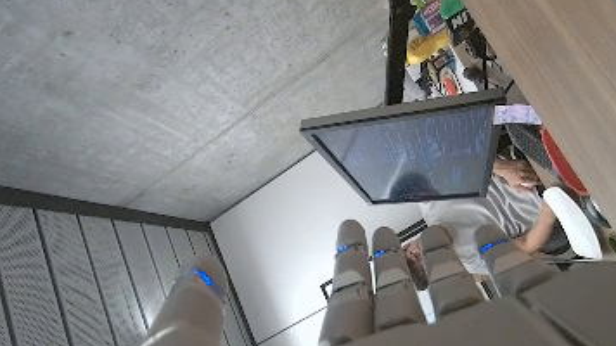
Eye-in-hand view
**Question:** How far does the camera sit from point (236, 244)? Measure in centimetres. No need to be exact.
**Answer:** 264 cm

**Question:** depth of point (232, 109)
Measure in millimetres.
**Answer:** 1831 mm

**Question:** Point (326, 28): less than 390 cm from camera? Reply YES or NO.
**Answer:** YES

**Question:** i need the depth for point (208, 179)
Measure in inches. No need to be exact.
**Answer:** 89 in

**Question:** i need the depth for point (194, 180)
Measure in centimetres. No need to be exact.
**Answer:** 218 cm

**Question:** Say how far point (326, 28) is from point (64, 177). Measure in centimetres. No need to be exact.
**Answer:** 126 cm

